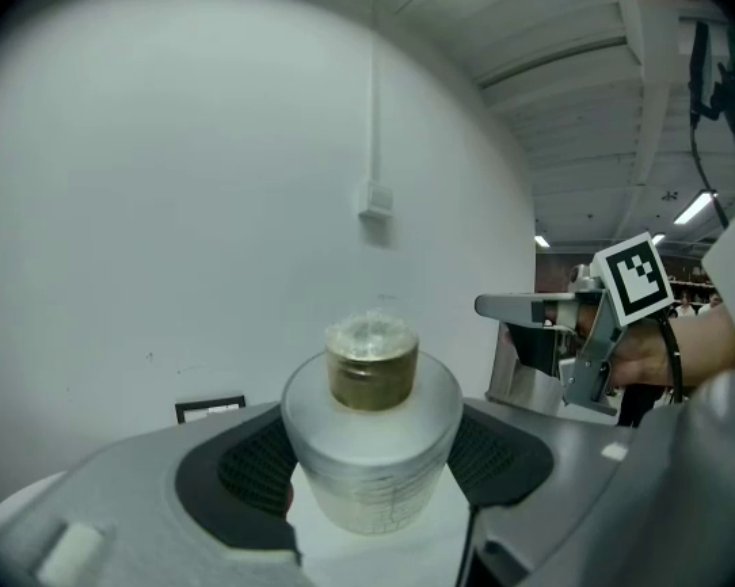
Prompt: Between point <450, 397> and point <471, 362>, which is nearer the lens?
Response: Point <450, 397>

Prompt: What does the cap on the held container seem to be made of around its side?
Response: Its side looks like gold-coloured metal, or plastic with a metallic finish.

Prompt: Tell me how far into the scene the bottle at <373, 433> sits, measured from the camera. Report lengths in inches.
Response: 2.2 in

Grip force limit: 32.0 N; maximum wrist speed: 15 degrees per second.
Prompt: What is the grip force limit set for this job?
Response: 32.0 N

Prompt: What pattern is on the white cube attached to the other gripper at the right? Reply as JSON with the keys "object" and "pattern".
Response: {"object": "white cube", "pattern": "black and white square marker"}

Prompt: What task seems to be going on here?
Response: A gripper is holding a frosted container with a gold-coloured cap while a second hand-held gripper is nearby, perhaps to open or close it.

